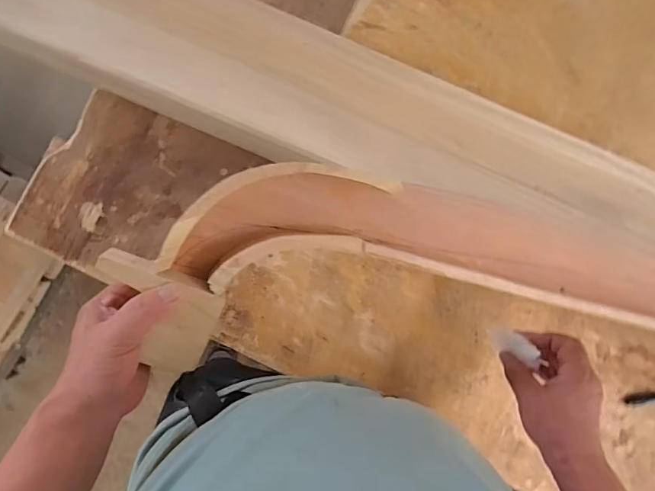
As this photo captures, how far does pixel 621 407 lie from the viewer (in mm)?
652

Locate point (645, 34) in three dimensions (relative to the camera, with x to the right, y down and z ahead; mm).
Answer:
(439, -295, 676)

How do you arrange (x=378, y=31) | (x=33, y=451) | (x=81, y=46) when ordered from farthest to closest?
(x=378, y=31)
(x=81, y=46)
(x=33, y=451)

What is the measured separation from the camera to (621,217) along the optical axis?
2.001 feet

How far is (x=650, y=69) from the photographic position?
0.67m

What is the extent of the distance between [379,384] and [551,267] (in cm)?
24.9

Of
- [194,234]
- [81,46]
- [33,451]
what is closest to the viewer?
[33,451]

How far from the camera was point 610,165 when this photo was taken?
2.020ft

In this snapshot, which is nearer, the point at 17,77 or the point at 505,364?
the point at 505,364

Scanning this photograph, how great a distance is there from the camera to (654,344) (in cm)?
66.1

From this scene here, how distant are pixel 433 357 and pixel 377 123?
310mm

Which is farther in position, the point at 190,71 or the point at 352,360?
the point at 352,360

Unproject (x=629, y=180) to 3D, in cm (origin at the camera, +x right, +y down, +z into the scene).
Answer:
(38.0, -8.4, 61.6)

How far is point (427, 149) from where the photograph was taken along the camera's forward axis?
1.893 feet

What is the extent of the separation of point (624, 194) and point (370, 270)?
1.091 feet

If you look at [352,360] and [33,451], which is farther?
[352,360]

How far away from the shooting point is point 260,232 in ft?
1.37

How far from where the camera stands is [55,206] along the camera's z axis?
0.55 m

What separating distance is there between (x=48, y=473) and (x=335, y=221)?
30.4cm

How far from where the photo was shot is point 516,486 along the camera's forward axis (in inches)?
24.78

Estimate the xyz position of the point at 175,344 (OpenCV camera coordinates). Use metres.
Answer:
(-0.129, 0.083, 0.369)

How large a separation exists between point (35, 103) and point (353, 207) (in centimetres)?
116.0

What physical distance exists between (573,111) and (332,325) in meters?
0.45
